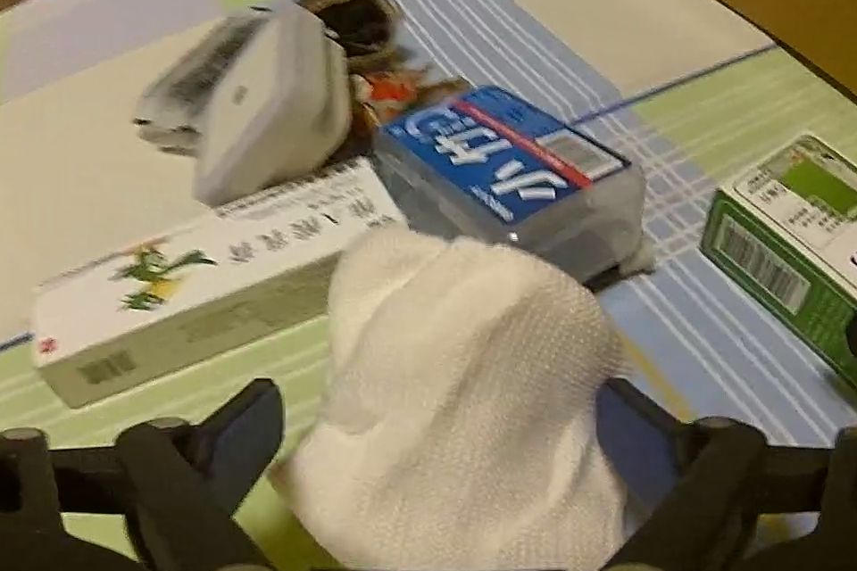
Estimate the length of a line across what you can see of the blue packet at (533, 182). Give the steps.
Physical size ≈ 8.9 cm
Edge pixels: (382, 134), (643, 218)
Apparent size = √((643 − 382)² + (218 − 134)²) = 274 px
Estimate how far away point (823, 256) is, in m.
0.173
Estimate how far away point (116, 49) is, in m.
0.333
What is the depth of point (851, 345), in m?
0.147
